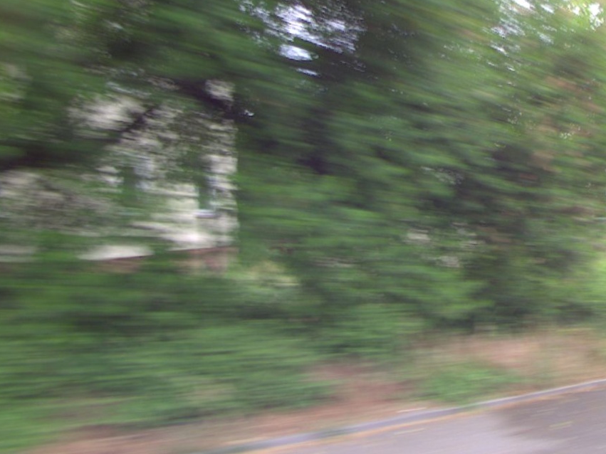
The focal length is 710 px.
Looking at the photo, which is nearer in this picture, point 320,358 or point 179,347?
point 179,347

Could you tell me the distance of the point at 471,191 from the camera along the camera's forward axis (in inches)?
279

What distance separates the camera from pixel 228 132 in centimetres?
577

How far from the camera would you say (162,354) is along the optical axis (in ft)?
16.2

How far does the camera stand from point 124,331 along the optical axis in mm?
5482

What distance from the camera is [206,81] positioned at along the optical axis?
18.4 feet

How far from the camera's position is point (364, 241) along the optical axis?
19.1ft

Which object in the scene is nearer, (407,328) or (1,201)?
(1,201)

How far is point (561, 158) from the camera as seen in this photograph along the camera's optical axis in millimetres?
6846

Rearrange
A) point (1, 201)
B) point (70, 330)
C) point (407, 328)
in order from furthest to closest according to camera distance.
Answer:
point (407, 328), point (70, 330), point (1, 201)

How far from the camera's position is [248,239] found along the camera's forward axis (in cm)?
512

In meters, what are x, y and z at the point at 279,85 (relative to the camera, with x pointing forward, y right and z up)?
(4.91, -0.15, 0.93)

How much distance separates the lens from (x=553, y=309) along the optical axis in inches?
288

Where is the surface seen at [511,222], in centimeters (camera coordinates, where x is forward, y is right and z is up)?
(727, 221, 5)

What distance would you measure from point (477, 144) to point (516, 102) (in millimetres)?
709

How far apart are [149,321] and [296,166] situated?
1.74 meters

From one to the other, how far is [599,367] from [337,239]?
121 inches

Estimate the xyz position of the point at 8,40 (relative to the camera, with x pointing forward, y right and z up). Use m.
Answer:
(3.96, -1.52, 0.93)

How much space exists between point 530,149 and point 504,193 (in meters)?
0.48

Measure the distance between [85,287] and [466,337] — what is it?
3570 mm

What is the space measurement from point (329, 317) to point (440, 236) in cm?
136

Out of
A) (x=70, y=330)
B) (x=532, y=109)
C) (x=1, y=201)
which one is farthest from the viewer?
(x=532, y=109)

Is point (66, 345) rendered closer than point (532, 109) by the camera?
Yes
